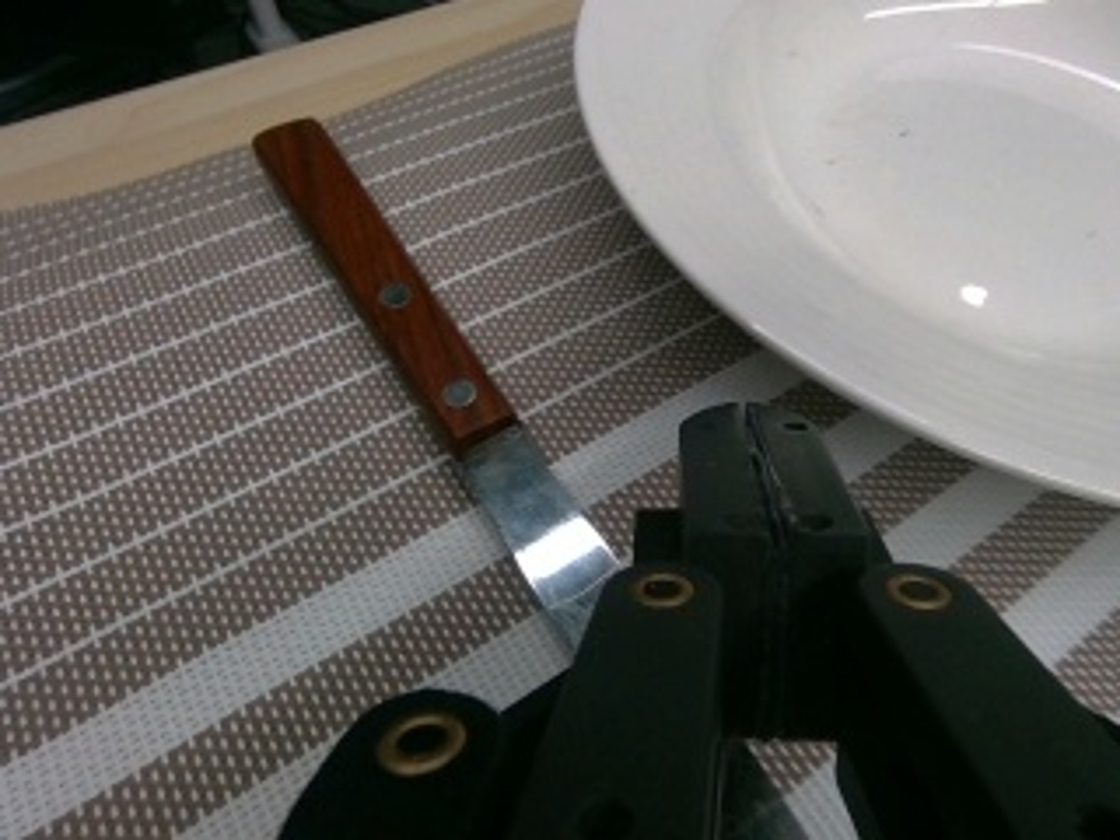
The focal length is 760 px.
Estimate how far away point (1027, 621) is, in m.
0.13
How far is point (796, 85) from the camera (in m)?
0.19
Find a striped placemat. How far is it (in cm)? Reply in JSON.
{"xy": [225, 568], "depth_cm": 12.4}
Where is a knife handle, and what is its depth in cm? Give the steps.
Location: (302, 159)
Endpoints: (354, 300), (412, 261)
Span in the image = √((412 - 354)² + (300 - 261)²) = 70 px
Physical span ≈ 1.4 cm
Depth = focal length · physical span / span in the image = 760 · 1.4 / 70 = 15.2 cm
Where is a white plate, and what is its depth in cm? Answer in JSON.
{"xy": [1048, 211], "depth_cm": 17.6}
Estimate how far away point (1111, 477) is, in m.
0.10
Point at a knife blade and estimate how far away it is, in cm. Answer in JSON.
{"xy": [558, 551], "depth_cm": 12.7}
